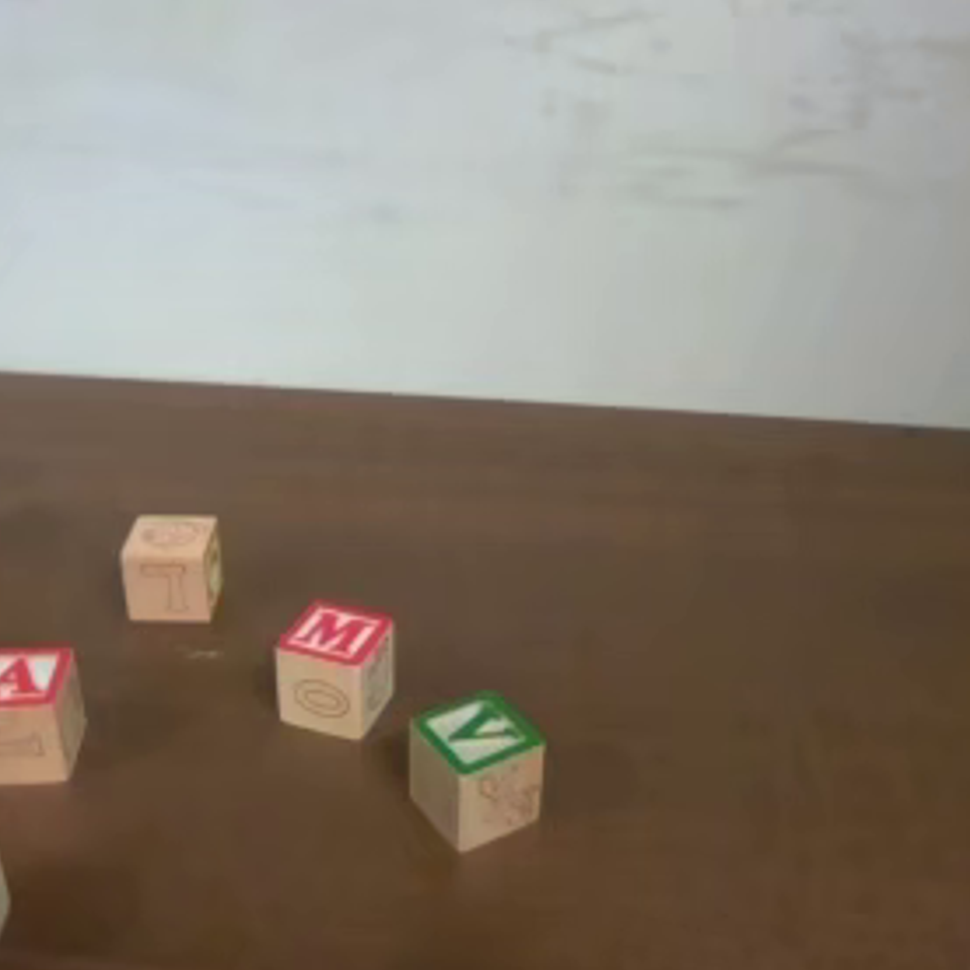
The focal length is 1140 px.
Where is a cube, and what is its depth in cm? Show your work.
Pixel: (15, 709)
Edge pixels: (17, 649), (17, 782)
Apparent span = 782 - 649 = 133 px
Actual span ~ 4.1 cm
Distance from the camera = focal length * actual span / apparent span = 1140 * 4.1 / 133 = 35.1 cm
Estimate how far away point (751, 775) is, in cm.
37.2
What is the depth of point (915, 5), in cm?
53.4
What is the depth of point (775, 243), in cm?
59.2
